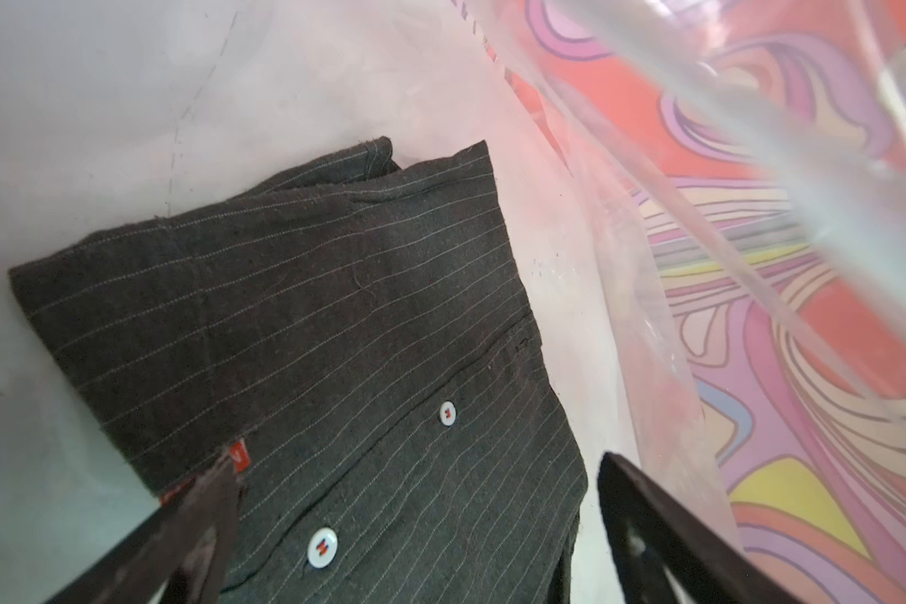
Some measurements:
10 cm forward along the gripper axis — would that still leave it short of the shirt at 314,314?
no
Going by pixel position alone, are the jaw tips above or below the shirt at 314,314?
The jaw tips appear below the shirt at 314,314 in the shot.
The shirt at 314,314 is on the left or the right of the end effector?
Left for the shirt at 314,314.
